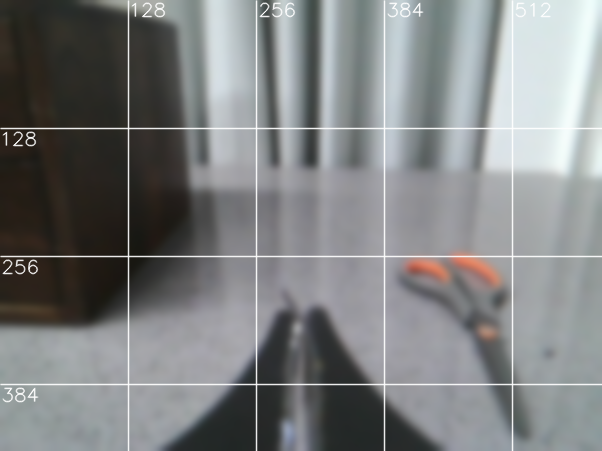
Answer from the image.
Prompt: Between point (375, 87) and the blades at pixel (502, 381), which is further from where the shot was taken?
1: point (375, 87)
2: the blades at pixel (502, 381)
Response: 1

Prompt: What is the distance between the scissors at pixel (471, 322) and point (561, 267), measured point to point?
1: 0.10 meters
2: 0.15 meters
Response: 2

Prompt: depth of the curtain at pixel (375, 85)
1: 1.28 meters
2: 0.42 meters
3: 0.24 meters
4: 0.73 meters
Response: 4

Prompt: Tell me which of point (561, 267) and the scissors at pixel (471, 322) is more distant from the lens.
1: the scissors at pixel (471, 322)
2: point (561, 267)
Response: 2

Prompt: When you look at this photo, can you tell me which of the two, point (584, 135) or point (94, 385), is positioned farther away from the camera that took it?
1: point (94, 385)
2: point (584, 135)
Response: 2

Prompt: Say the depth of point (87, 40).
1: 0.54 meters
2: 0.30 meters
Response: 2

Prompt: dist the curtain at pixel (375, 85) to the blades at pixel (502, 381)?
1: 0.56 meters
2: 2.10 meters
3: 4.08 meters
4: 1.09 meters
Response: 1

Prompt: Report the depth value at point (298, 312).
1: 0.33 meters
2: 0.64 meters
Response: 1

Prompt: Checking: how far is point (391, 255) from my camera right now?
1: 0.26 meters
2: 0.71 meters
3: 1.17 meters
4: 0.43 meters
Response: 4

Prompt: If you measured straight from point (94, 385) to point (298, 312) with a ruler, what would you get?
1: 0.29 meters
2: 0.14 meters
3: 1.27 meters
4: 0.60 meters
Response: 2

